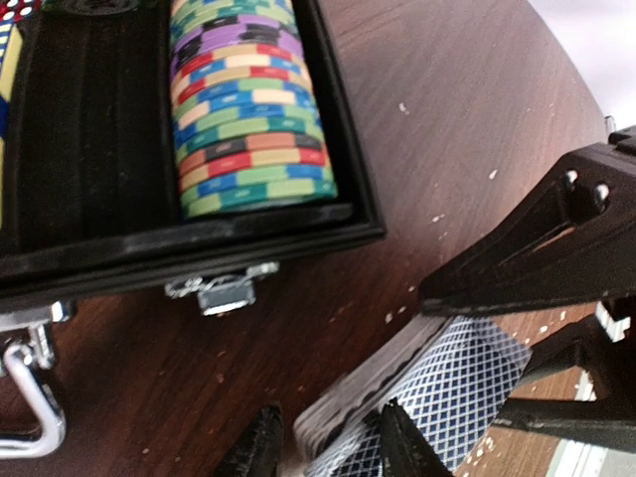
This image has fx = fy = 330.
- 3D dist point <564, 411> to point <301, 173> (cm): 11
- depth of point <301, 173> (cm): 7
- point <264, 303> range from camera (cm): 11
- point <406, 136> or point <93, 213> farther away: point <406, 136>
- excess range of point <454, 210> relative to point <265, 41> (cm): 8
